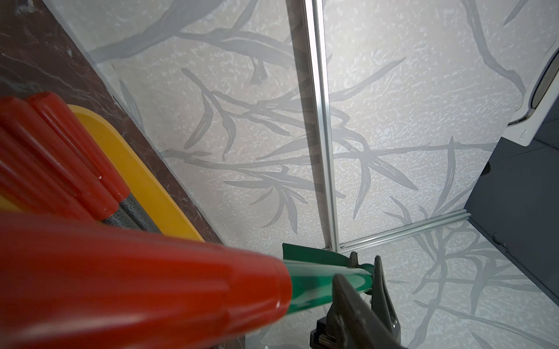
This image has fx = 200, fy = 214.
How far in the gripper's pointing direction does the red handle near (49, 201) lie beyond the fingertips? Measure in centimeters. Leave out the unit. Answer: 6.2
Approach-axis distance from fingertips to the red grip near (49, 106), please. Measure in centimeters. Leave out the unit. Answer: 10.0
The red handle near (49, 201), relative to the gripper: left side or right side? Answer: left
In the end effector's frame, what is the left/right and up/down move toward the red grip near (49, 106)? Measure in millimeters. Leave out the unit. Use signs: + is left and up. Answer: 183, 63
